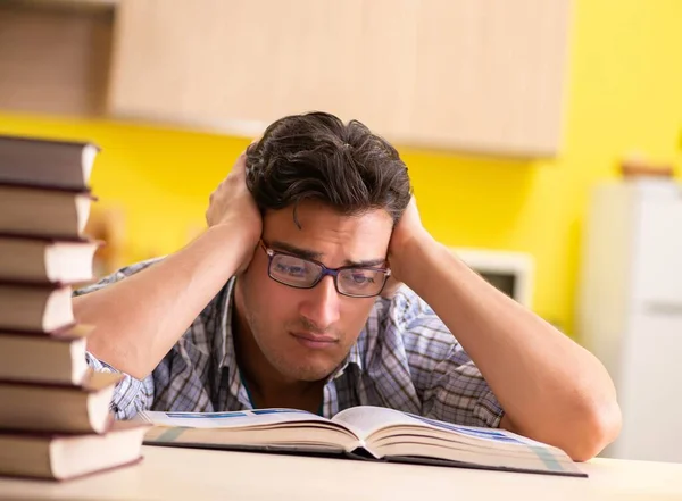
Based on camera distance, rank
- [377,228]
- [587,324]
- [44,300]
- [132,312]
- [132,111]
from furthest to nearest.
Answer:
1. [587,324]
2. [132,111]
3. [377,228]
4. [132,312]
5. [44,300]

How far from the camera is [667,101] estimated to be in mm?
4219

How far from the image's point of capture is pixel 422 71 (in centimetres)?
348

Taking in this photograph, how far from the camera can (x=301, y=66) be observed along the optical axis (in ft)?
11.1

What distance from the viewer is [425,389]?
5.49 ft

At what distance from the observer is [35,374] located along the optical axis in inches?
31.5

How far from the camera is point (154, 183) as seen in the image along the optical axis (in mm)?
3885

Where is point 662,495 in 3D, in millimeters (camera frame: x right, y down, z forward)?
(315, 241, 969)

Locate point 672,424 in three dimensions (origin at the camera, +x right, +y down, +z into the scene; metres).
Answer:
(1.23, 0.64, 3.65)

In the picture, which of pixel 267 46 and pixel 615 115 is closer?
pixel 267 46

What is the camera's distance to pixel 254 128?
11.7ft

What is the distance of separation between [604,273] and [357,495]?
322 centimetres

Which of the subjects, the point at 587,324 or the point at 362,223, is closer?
the point at 362,223

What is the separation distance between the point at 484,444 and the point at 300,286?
555 millimetres

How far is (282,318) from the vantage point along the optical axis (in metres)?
1.58

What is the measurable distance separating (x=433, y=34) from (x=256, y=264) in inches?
81.2

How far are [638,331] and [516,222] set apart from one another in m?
0.72

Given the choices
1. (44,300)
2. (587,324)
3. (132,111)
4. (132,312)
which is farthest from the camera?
(587,324)

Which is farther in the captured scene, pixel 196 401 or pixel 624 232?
pixel 624 232

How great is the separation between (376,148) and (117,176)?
2.36 m

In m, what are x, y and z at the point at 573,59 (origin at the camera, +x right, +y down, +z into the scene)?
(0.98, -0.80, 4.15)

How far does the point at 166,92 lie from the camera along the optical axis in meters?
3.32

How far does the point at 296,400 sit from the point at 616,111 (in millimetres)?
2858
